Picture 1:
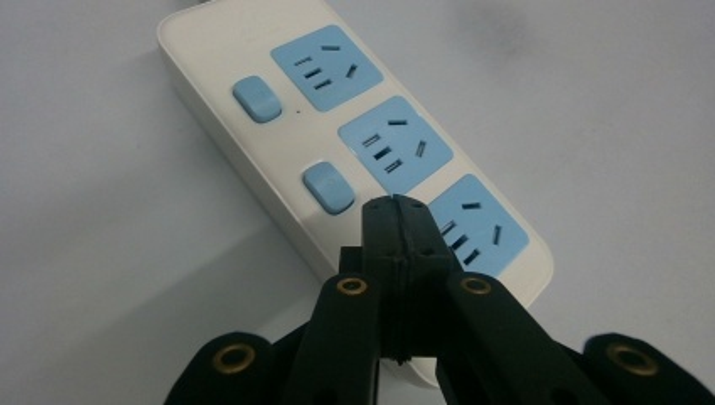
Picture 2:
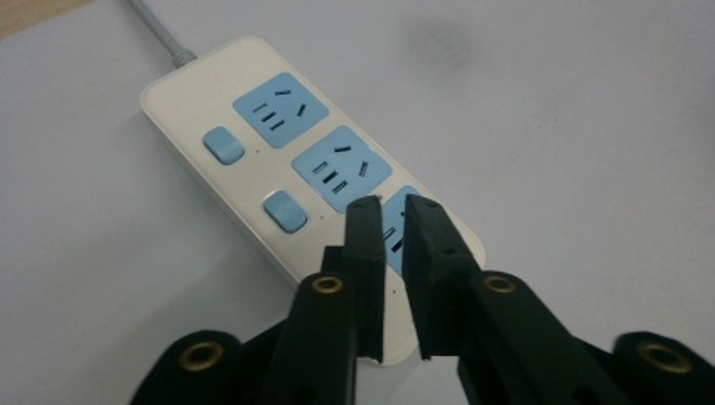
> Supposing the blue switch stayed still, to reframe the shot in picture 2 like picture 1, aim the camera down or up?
down
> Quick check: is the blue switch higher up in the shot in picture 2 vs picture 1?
no
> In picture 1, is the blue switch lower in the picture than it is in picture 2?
no
